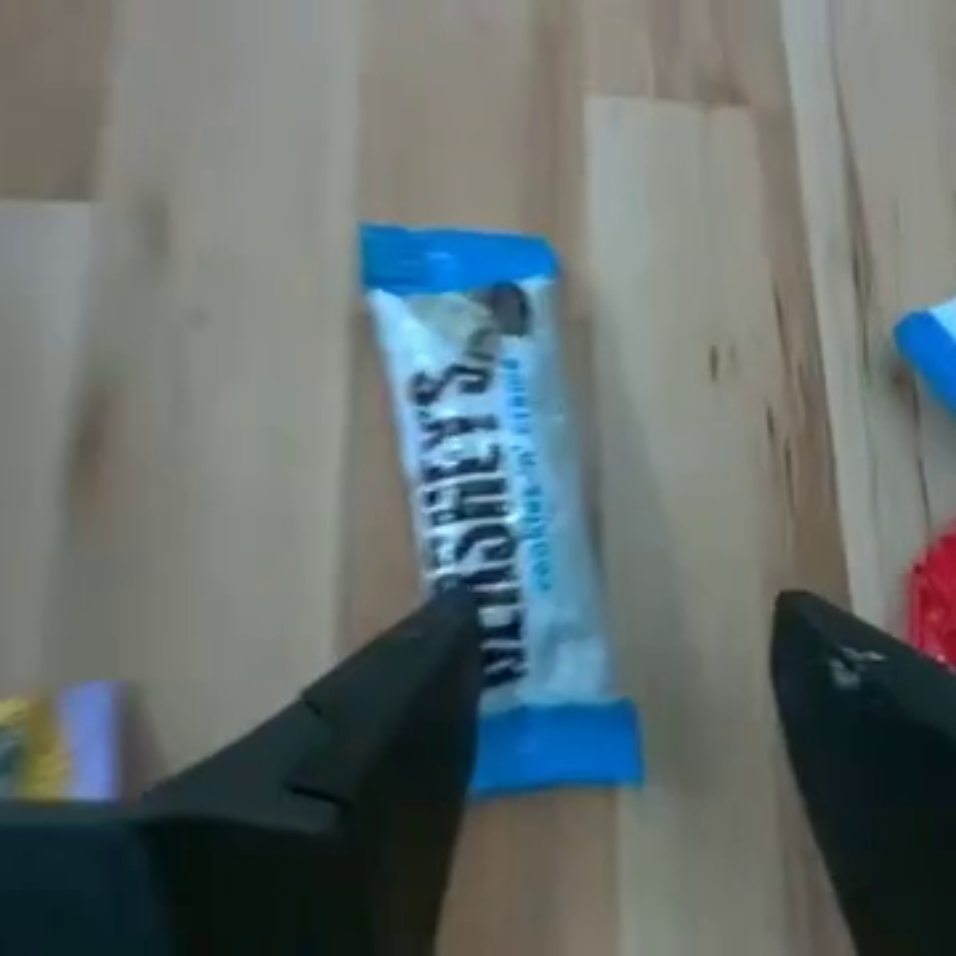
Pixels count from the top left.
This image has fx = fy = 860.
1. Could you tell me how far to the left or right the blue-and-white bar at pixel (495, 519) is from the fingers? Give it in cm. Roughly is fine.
2 cm left
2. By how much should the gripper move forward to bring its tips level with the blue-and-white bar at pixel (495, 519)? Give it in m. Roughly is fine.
0.02 m
